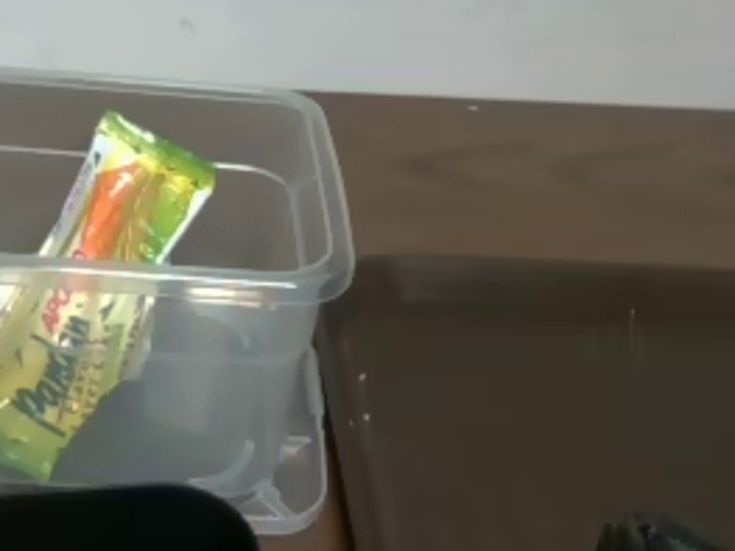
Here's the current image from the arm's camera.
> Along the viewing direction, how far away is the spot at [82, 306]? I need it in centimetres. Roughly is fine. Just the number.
25
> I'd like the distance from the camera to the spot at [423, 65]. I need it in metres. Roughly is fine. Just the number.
0.61
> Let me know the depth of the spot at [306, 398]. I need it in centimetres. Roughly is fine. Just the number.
35
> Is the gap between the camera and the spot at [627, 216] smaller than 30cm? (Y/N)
N
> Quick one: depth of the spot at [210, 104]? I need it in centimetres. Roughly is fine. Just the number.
35
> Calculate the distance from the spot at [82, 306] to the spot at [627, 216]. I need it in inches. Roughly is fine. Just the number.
14
